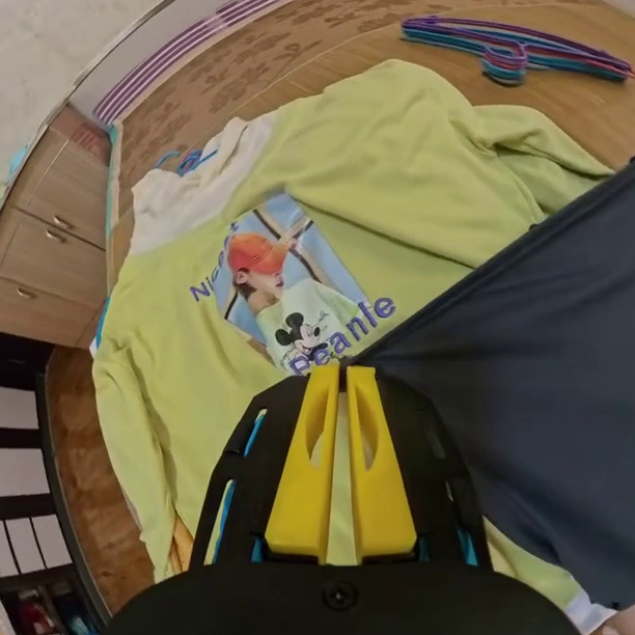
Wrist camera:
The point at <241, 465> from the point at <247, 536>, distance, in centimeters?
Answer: 2.2 centimeters.
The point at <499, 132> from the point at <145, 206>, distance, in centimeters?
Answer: 49.4 centimeters.
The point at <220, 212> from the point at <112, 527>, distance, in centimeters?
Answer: 179.6 centimeters.
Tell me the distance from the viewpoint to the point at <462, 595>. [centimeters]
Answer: 3.3 centimeters.
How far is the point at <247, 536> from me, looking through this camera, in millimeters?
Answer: 55 millimeters.
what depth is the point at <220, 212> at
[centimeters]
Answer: 34.3 centimeters.
